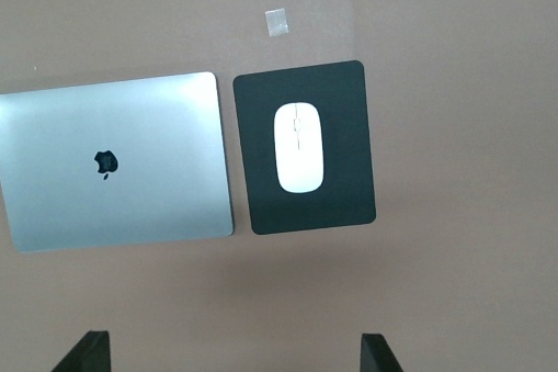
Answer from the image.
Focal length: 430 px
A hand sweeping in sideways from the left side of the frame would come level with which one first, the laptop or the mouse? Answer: The laptop
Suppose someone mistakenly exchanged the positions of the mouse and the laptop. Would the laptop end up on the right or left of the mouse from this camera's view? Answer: Right
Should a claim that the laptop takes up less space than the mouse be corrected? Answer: Yes
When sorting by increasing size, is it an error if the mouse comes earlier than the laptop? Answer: No
